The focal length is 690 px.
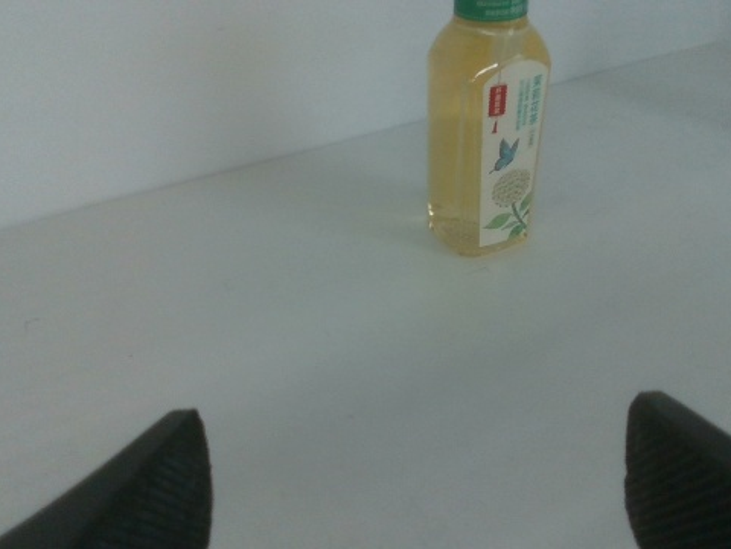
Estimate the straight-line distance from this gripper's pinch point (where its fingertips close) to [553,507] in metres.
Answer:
0.204

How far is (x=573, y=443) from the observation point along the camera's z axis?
1.064ft

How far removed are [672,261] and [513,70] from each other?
0.166m

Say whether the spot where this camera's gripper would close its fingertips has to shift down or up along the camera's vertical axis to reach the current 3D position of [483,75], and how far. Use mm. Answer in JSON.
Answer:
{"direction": "up", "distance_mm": 138}

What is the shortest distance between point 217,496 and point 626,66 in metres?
0.604

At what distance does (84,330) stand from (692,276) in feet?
1.203

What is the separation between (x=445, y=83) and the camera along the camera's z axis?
0.387m

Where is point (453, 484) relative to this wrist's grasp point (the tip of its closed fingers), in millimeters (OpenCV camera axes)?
(29, 63, 191)

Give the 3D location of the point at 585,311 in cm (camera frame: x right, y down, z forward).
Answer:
(12.9, 2.2, 40.0)

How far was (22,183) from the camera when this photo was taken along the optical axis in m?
0.511

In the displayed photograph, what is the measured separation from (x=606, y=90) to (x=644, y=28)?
9.7cm

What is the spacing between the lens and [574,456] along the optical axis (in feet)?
1.043

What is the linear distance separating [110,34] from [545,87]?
0.976 ft

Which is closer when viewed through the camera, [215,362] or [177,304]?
[215,362]

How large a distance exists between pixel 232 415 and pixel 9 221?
0.917ft

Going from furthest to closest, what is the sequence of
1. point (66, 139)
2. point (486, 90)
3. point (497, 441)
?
point (66, 139)
point (486, 90)
point (497, 441)

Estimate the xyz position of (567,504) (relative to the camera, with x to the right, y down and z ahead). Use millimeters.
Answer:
(88, 100, 298)

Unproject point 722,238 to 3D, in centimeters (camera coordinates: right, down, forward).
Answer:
(23.7, -2.4, 44.9)

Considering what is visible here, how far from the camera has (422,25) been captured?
57.9 centimetres

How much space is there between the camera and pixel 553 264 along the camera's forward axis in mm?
439

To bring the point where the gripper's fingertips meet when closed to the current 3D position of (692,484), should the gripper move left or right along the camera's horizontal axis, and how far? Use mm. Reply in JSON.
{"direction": "right", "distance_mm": 35}

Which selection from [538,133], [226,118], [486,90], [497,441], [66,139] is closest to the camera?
[497,441]

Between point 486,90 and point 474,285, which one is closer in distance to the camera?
point 486,90

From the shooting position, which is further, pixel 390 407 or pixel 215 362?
pixel 215 362

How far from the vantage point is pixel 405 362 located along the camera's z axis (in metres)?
0.375

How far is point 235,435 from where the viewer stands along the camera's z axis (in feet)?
1.118

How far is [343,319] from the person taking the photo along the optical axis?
409mm
